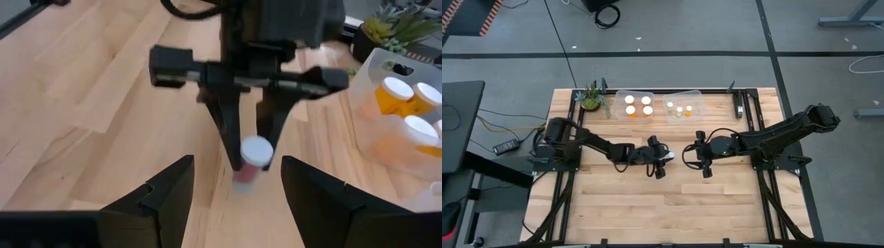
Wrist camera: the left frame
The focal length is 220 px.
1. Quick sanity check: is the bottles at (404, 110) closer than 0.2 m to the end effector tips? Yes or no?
No
